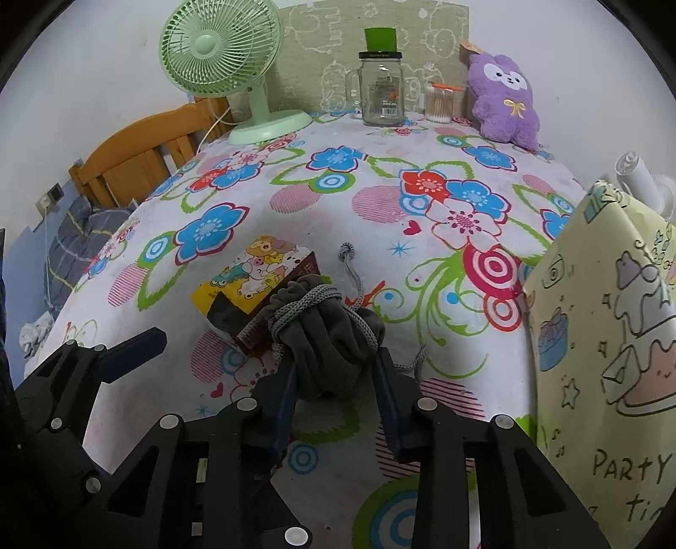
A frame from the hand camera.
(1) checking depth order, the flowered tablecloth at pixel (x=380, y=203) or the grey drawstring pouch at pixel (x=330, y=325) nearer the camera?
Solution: It looks like the grey drawstring pouch is nearer.
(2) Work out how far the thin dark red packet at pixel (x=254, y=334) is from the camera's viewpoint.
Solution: It's roughly 13.8 cm from the lens.
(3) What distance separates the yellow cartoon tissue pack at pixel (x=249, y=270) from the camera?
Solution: The camera is 15.4 cm from the yellow cartoon tissue pack at pixel (x=249, y=270).
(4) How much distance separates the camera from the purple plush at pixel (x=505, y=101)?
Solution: The purple plush at pixel (x=505, y=101) sits about 28.2 cm away.
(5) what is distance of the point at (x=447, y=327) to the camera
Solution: Roughly 14.3 cm from the viewpoint.
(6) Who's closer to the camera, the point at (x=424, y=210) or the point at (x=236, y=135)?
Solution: The nearer one is the point at (x=424, y=210).
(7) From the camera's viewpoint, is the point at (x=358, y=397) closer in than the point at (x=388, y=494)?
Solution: Nope
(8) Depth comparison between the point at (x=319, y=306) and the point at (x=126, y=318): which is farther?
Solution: The point at (x=126, y=318), it's more distant.
